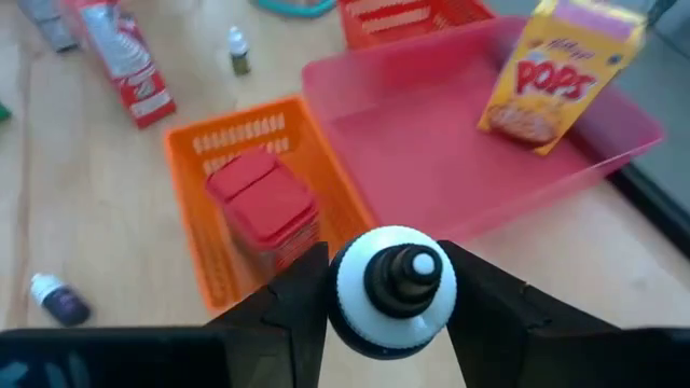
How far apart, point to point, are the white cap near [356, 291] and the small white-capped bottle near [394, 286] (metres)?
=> 0.011
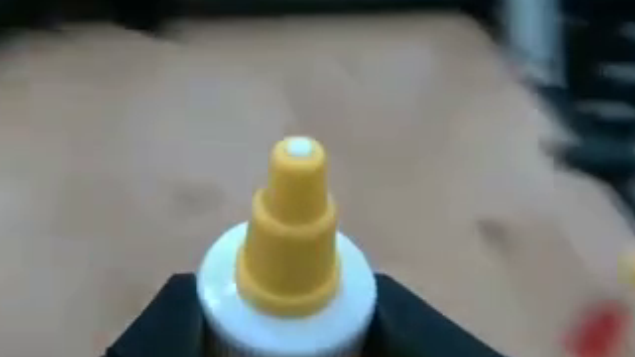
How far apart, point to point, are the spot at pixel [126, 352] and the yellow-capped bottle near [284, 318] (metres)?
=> 0.024
